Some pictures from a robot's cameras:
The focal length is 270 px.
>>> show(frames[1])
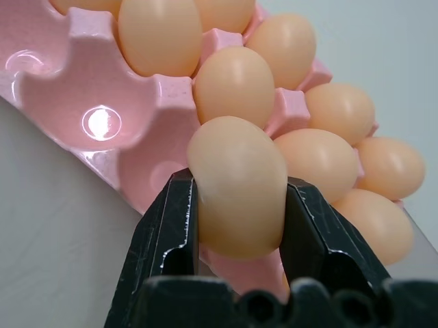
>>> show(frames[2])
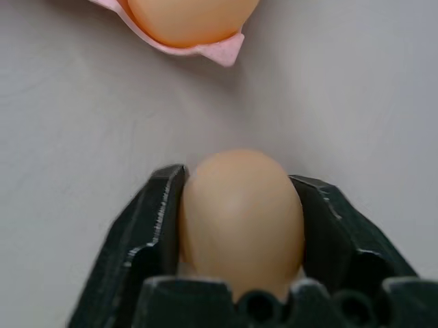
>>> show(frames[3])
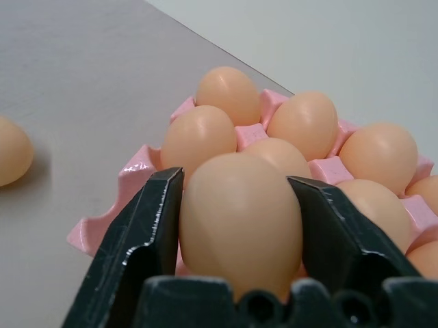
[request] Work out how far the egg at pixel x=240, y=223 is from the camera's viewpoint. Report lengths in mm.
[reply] 72mm
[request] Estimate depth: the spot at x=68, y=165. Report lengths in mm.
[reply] 160mm
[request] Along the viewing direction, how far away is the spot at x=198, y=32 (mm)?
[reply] 284mm
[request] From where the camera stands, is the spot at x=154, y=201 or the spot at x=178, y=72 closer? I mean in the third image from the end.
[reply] The spot at x=154, y=201
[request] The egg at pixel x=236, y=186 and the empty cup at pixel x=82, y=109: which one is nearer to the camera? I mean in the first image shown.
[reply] The egg
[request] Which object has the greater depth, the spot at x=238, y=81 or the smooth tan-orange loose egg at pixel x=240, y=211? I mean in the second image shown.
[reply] The spot at x=238, y=81
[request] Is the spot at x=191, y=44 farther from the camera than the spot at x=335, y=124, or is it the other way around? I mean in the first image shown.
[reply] The spot at x=335, y=124
